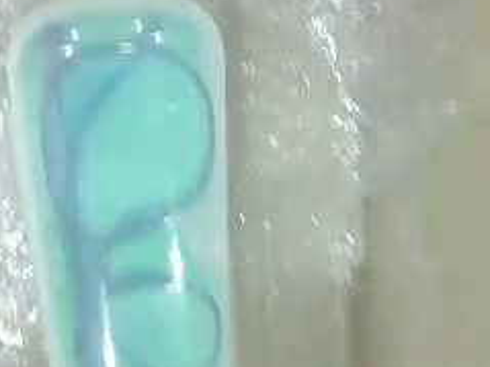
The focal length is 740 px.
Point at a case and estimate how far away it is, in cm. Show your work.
Location: (126, 228)
Edges: (30, 234), (227, 229)
Size in the image = sqrt((227 - 30)^2 + (234 - 229)^2) = 197 px
Actual size: about 5.9 cm
Depth = focal length * actual size / size in the image = 740 * 5.9 / 197 = 22.2 cm
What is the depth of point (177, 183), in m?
0.212
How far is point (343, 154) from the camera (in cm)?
25.2
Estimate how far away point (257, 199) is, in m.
0.252
